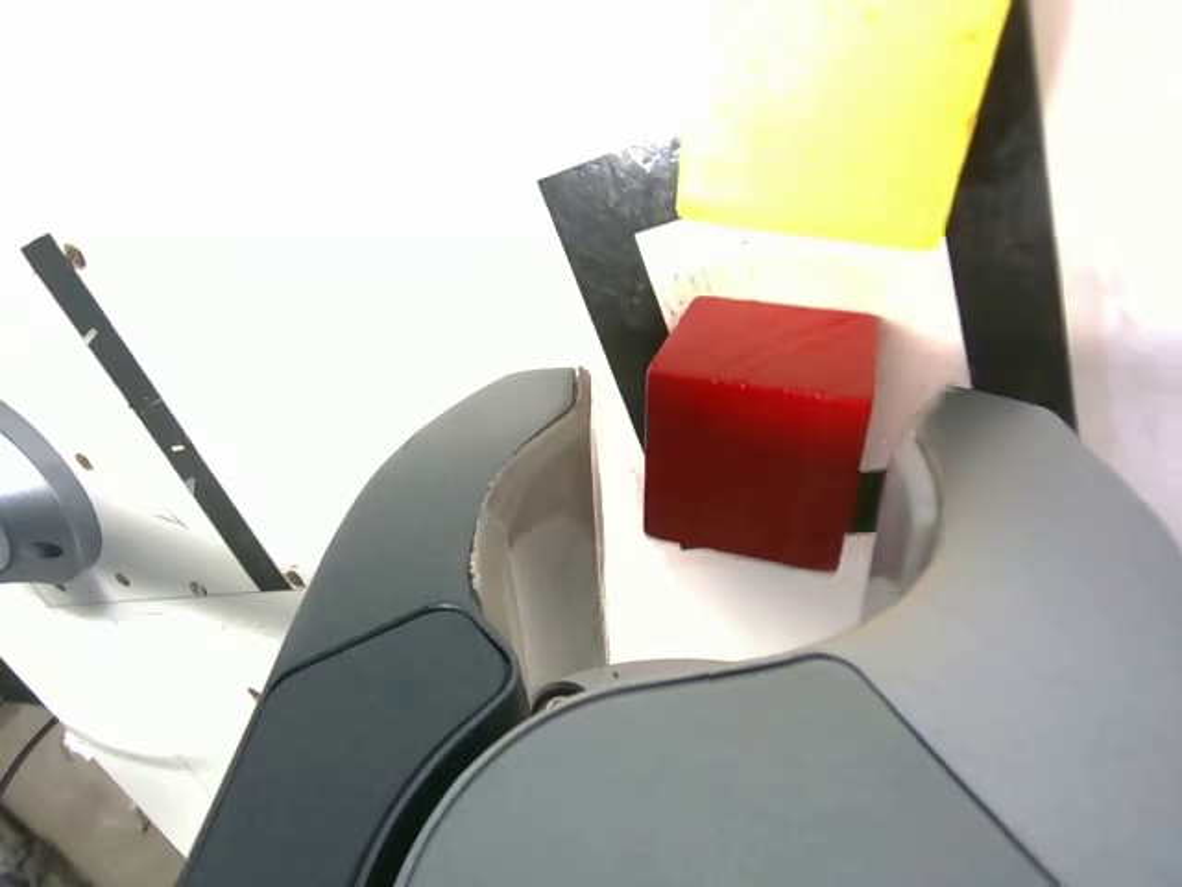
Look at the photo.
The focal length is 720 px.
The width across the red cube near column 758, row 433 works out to 4 cm.
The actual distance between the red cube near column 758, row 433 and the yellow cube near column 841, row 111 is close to 5 cm.
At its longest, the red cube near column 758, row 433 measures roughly 6 cm.
